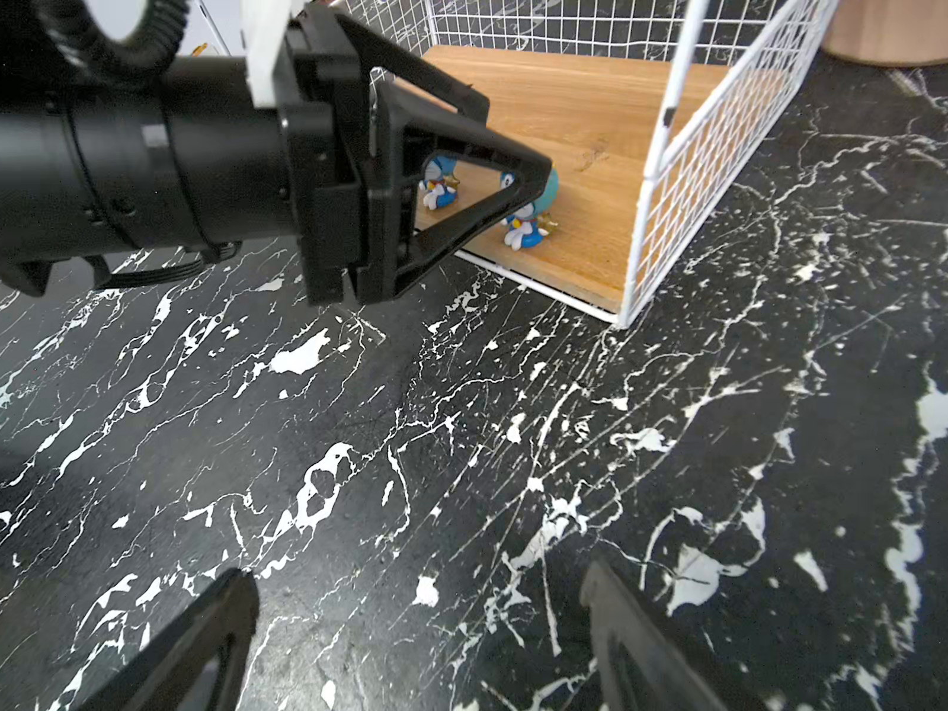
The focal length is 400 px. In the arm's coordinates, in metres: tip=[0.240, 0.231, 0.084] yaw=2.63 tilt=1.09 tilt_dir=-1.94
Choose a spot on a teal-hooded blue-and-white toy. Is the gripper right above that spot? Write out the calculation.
Teal-hooded blue-and-white toy: at (531, 223)
Going straight down, the gripper lands at: (476, 614)
Gap right in the image ≈ 0.047 m
Gap up in the image ≈ 0.173 m
Image right, in the arm's axes = (cos(yaw), sin(yaw)) = (cos(2.63), sin(2.63)) = (-0.872, 0.490)
Image up, in the arm's axes = (-sin(yaw), cos(yaw)) = (-0.490, -0.872)
Move = gap right × image right + gap up × image up = 0.047 × (-0.872, 0.490) + 0.173 × (-0.490, -0.872) = (-0.126, -0.128) m
Target = tip + move = (0.240, 0.231) + (-0.126, -0.128) = (0.114, 0.103) m
Distance to move = √((-0.126)² + (-0.128)²) = 0.180 m
Lined up (within 0.02 m)? 0.180 ≥ 0.02, so no
